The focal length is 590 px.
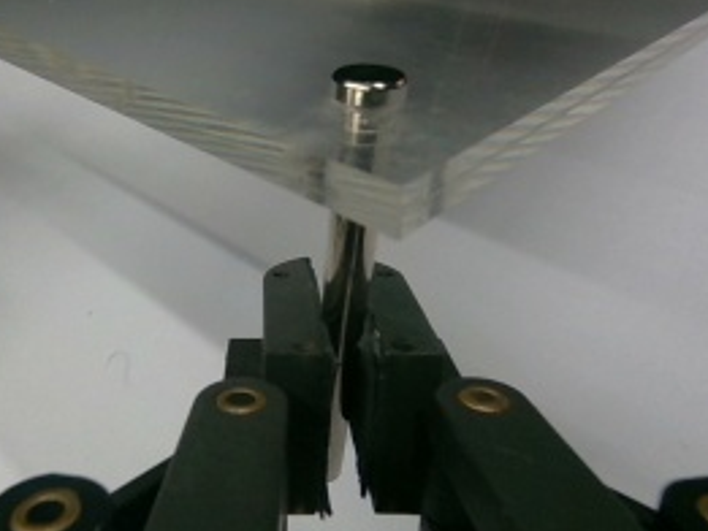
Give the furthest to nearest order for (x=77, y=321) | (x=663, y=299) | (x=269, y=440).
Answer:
1. (x=77, y=321)
2. (x=663, y=299)
3. (x=269, y=440)

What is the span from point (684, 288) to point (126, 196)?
206 mm

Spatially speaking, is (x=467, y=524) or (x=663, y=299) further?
(x=663, y=299)

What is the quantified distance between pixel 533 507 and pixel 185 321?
0.159 m

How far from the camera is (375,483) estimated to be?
0.250 ft

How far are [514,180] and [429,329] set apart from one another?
15.0cm

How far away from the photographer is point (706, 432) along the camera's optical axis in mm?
154

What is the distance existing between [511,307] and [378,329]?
113mm

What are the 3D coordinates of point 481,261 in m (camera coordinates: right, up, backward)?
(0.040, 0.001, -0.197)

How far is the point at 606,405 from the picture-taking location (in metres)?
0.161

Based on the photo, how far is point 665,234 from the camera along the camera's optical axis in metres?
0.194

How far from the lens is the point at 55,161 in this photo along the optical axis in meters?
0.271

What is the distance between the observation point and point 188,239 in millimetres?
222

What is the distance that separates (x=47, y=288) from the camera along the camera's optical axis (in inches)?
8.50

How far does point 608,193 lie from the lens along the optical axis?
0.208m

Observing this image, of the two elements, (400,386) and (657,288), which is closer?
(400,386)

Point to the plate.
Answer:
[245, 39]

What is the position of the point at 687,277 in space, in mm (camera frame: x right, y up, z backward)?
(95, -4, -183)
